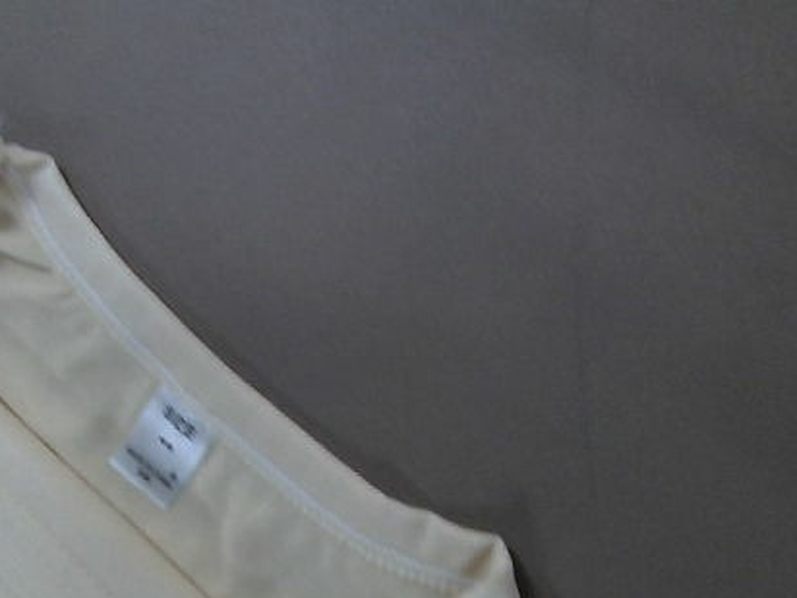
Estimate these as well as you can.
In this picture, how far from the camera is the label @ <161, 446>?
roughly 24.7 cm
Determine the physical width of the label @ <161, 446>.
roughly 2.2 cm
